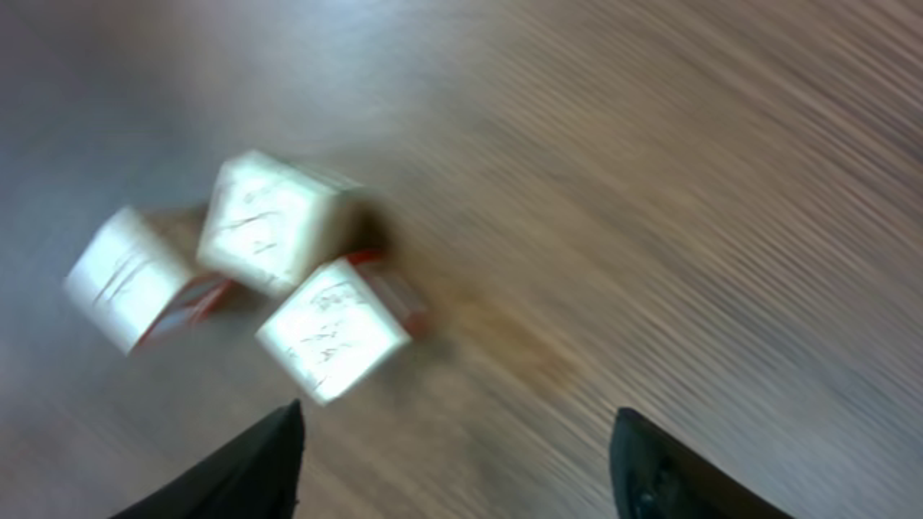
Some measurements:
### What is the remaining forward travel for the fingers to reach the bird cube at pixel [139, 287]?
~4.7 centimetres

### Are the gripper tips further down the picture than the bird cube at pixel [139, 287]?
yes

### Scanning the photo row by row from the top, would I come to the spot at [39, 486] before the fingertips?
no

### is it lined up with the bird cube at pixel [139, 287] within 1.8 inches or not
no

